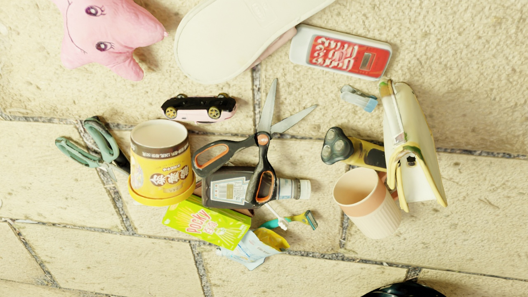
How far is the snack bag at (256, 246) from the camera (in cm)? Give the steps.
Endpoints: (215, 252), (289, 245)
Physical size ≈ 16.3 cm
Apparent size = sqrt((289 - 215)^2 + (252 - 245)^2) = 74 px
Focal length ≈ 380 px
Depth = focal length * physical size / apparent size = 380 * 16.3 / 74 = 83.7 cm
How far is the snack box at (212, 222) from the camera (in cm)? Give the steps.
Endpoints: (169, 206), (243, 235)
Physical size ≈ 15.7 cm
Apparent size = sqrt((243 - 169)^2 + (235 - 206)^2) = 79 px
Depth = focal length * physical size / apparent size = 380 * 15.7 / 79 = 75.5 cm
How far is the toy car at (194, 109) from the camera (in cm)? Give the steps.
Endpoints: (161, 109), (236, 107)
Physical size ≈ 11.9 cm
Apparent size = sqrt((236 - 161)^2 + (109 - 107)^2) = 75 px
Depth = focal length * physical size / apparent size = 380 * 11.9 / 75 = 60.3 cm
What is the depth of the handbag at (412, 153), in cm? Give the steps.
Endpoints: (380, 82), (408, 211)
Physical size ≈ 17.6 cm
Apparent size = sqrt((408 - 380)^2 + (211 - 82)^2) = 132 px
Depth = focal length * physical size / apparent size = 380 * 17.6 / 132 = 50.7 cm
